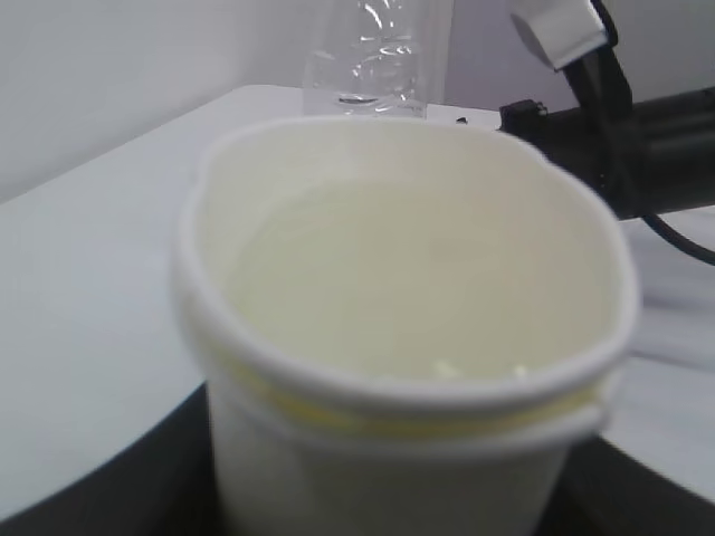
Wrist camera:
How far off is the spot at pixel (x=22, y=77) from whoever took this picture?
38.2 centimetres.
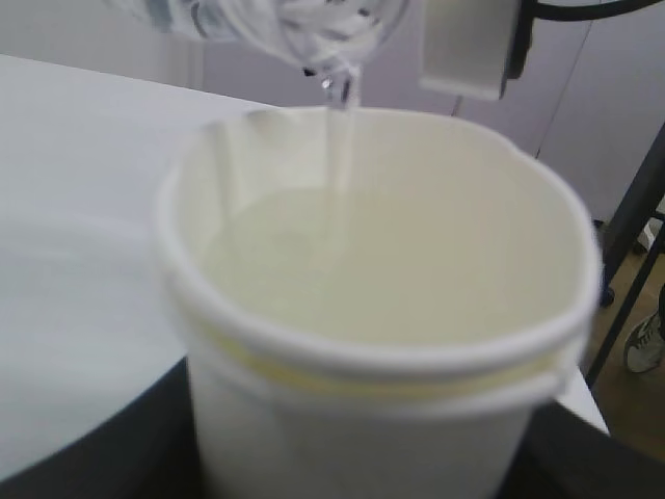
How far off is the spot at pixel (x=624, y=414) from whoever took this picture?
122.5 centimetres.
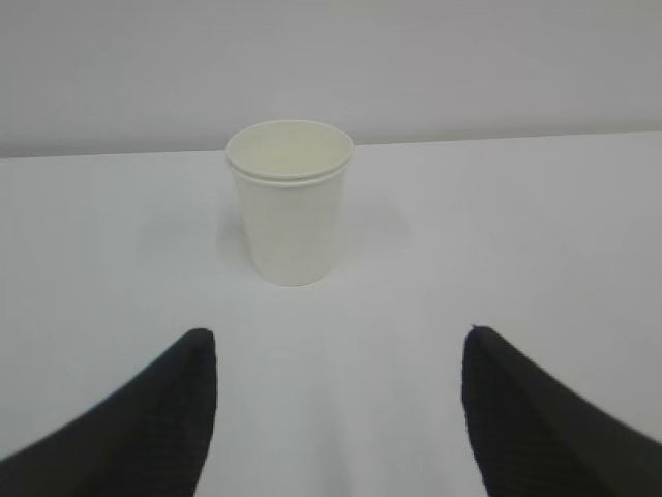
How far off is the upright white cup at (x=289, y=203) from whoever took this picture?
27.6 centimetres.
